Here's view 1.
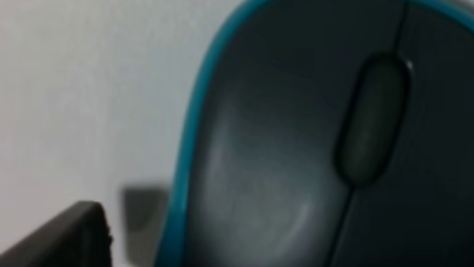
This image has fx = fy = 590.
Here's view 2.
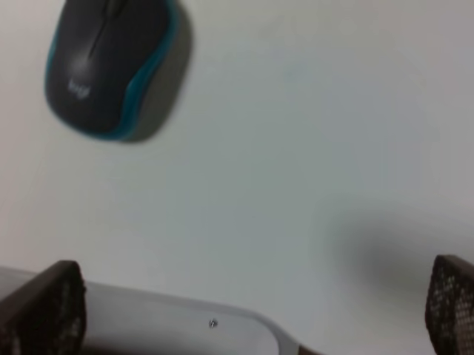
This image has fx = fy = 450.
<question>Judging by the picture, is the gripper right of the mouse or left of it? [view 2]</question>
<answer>right</answer>
